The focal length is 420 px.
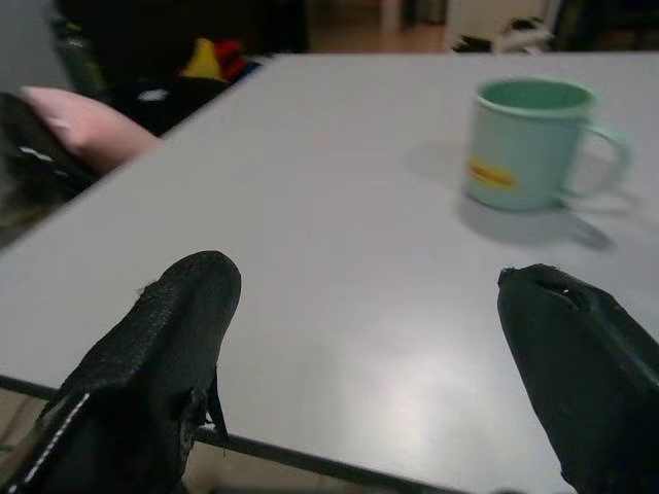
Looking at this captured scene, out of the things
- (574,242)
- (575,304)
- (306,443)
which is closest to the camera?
(575,304)

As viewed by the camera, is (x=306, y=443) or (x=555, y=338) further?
(x=306, y=443)

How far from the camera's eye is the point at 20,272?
0.328 meters

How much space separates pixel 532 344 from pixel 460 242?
0.761 ft

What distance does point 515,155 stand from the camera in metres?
0.298

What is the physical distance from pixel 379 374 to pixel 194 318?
0.175 metres

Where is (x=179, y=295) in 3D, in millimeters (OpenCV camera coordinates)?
(-27, 8, 74)

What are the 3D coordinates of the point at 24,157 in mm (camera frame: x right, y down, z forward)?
(-466, -139, 634)

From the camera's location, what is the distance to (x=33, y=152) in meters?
0.635

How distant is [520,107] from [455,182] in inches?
3.09

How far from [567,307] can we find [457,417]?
0.506ft

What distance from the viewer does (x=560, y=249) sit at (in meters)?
0.296

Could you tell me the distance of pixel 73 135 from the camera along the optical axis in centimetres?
73.2

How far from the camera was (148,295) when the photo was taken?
75 mm

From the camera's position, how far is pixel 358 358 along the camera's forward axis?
24.0cm

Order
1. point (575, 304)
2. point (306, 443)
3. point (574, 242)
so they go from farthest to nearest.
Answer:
1. point (574, 242)
2. point (306, 443)
3. point (575, 304)

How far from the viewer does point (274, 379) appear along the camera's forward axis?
234mm

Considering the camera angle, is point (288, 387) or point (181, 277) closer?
point (181, 277)

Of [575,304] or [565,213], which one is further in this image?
[565,213]

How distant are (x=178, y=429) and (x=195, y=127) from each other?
0.513 m

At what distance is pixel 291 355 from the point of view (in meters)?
0.245

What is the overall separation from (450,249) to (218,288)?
0.243 m

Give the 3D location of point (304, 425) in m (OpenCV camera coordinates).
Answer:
(-0.014, 0.089, 0.213)
